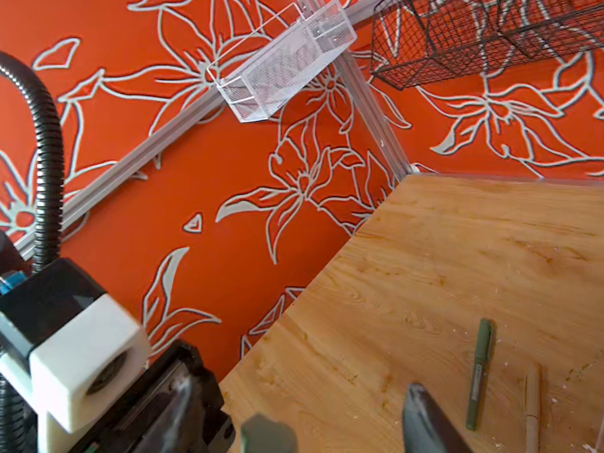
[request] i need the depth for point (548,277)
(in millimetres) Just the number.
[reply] 552
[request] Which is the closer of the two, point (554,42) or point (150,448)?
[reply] point (150,448)
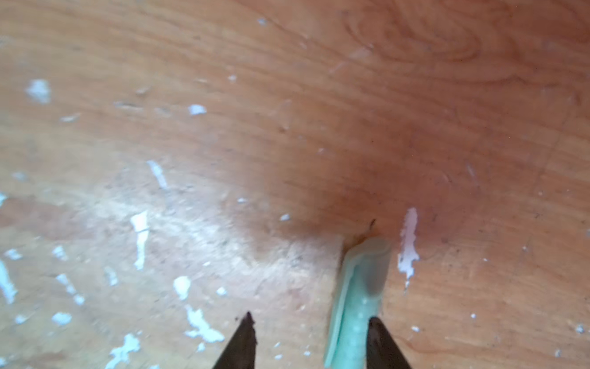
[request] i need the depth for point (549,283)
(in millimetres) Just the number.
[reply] 122
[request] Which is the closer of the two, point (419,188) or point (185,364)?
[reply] point (419,188)
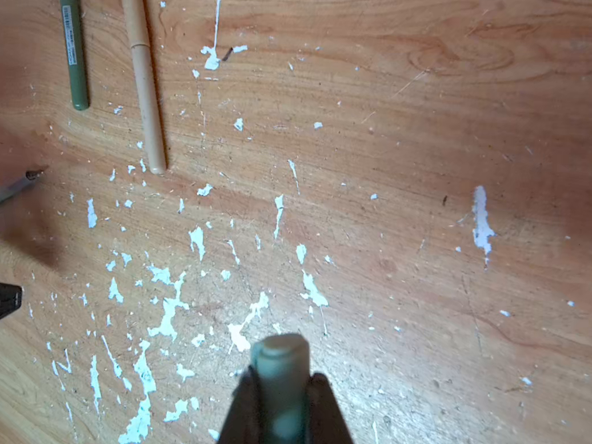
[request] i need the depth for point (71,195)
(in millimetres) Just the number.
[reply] 286
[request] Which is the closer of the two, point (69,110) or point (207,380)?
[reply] point (207,380)
